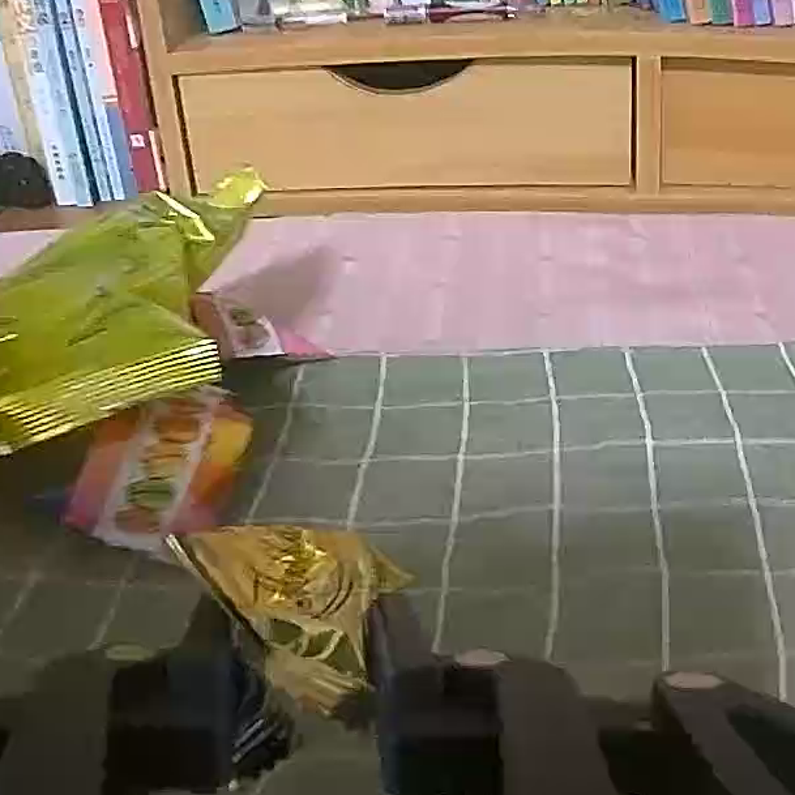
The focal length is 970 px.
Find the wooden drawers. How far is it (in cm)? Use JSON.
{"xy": [618, 132], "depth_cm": 46.1}
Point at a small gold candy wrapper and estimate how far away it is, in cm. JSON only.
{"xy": [298, 589], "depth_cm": 13.7}
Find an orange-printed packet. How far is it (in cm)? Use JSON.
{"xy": [161, 478], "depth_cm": 26.5}
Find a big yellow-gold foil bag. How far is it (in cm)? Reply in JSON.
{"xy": [69, 341], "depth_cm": 25.7}
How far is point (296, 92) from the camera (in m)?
0.49
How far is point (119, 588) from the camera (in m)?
0.27
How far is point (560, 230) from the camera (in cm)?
44.4
